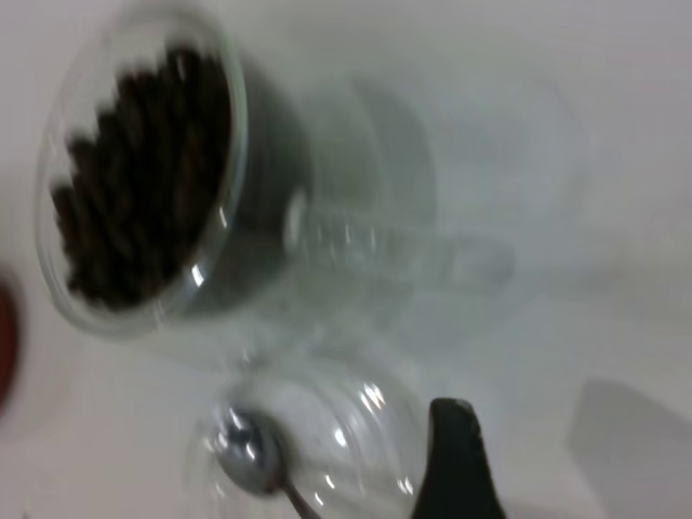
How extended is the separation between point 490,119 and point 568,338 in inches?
2.84

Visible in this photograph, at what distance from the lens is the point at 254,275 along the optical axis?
0.600 ft

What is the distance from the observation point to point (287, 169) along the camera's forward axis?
7.19 inches

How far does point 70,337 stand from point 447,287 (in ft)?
0.659

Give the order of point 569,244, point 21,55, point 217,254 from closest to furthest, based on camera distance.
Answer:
1. point 217,254
2. point 569,244
3. point 21,55

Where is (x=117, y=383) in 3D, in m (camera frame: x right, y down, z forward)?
(-0.100, 0.053, 0.296)

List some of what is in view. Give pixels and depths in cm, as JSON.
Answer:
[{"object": "lid", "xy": [325, 434], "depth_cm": 22.7}, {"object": "coffee cup", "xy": [152, 184], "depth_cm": 18.8}]

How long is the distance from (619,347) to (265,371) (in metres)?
0.125

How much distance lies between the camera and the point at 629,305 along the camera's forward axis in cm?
17.7

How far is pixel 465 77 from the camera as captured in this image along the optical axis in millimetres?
215

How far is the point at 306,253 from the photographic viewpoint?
7.87 inches

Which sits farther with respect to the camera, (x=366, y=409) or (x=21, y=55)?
(x=21, y=55)

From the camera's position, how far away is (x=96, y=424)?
30.0cm

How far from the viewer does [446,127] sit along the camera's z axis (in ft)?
0.711

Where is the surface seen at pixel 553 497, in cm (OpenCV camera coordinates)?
(5.8, 6.4, 18.2)

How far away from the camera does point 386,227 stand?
0.225 meters

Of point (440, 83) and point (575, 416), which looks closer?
point (575, 416)

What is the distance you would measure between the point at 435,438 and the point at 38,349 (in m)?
0.284
